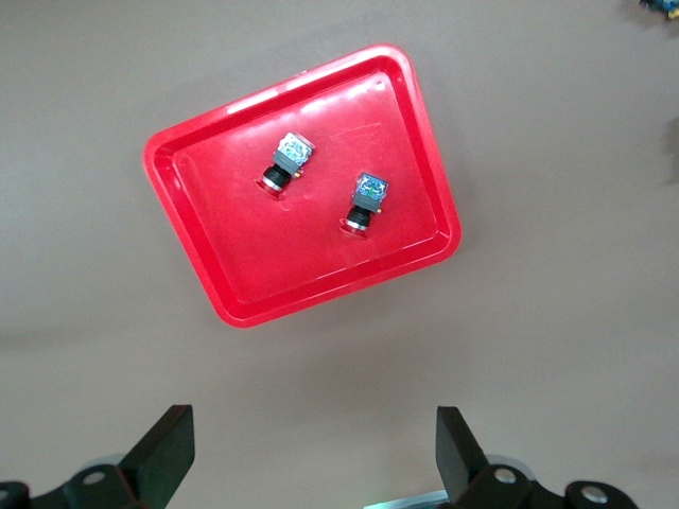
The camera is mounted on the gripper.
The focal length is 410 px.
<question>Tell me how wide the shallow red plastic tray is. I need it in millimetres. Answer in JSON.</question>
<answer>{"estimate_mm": 329}</answer>
